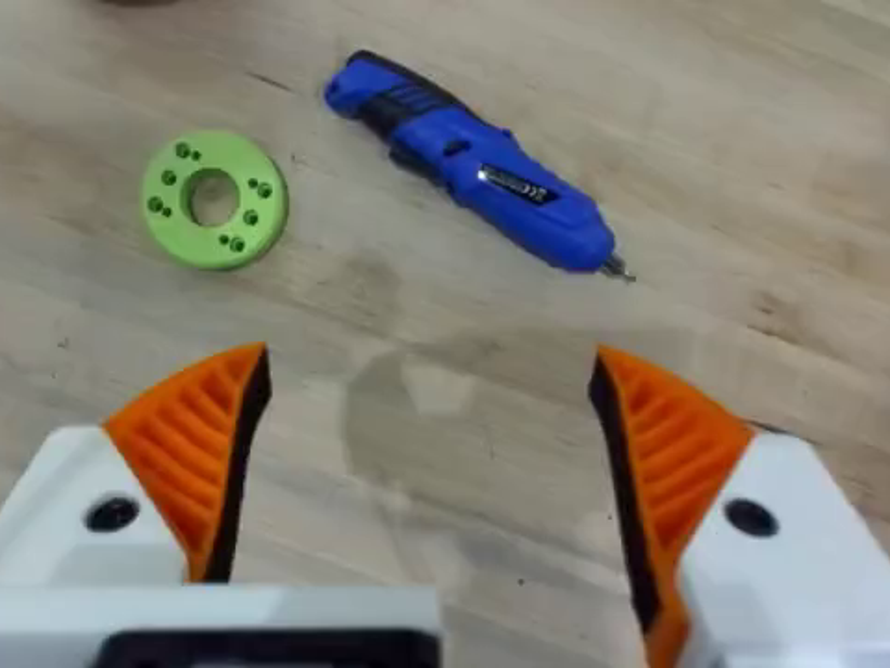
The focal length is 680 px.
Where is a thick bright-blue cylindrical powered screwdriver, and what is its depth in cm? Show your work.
Position in the image: (473, 162)
Opposite edges: (338, 69), (622, 263)
Span in the image = √((622 - 338)² + (263 - 69)²) = 344 px
Real span ≈ 21.8 cm
Distance from the camera = focal length × real span / span in the image = 680 × 21.8 / 344 = 43.1 cm
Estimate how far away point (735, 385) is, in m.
0.446
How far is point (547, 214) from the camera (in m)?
0.403
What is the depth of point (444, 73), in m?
0.449
